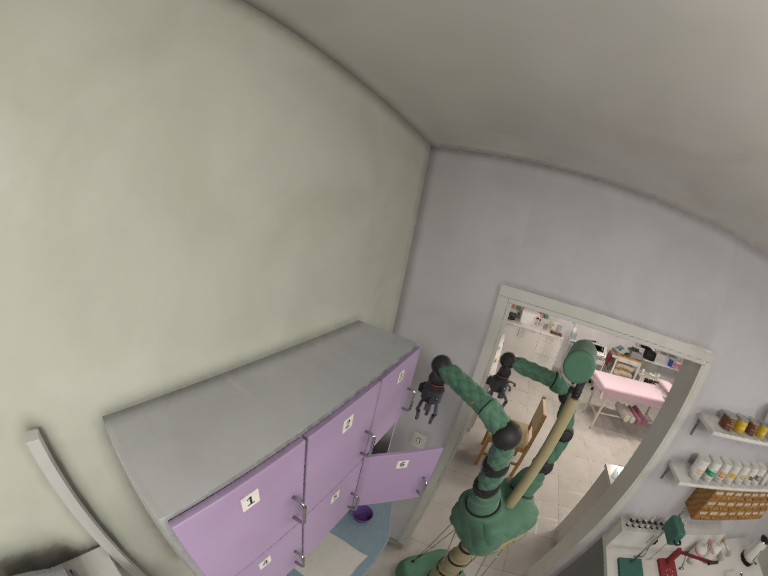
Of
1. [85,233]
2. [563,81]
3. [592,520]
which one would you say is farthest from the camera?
[592,520]

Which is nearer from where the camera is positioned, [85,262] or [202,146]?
[85,262]

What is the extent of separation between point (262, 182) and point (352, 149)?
0.331 meters

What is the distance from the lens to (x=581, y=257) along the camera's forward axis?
101.8 centimetres

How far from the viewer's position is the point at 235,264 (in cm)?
54.9

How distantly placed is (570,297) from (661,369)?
6.654 m

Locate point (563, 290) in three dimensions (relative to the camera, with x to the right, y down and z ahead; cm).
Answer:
(75.5, 1.1, 107.0)

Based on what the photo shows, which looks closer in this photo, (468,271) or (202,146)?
(202,146)

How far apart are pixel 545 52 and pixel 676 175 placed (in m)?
0.656

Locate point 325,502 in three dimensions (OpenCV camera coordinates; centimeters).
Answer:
(-15.8, 58.0, 63.1)

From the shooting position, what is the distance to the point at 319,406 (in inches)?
22.06

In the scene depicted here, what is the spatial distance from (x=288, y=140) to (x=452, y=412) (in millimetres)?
1367

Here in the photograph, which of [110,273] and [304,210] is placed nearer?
[110,273]

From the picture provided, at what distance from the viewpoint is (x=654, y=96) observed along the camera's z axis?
305 mm

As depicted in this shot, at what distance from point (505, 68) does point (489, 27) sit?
0.469 feet

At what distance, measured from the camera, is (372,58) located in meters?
0.548

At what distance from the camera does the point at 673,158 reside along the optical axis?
1.534 ft

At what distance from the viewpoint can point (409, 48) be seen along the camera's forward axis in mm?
479

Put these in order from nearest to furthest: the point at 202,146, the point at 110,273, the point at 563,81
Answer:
the point at 110,273, the point at 202,146, the point at 563,81

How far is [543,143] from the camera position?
81.7 centimetres

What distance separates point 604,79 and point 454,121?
1.898ft

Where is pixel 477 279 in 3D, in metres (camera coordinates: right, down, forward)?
(0.411, -0.037, 1.240)

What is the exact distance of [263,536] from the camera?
0.400m
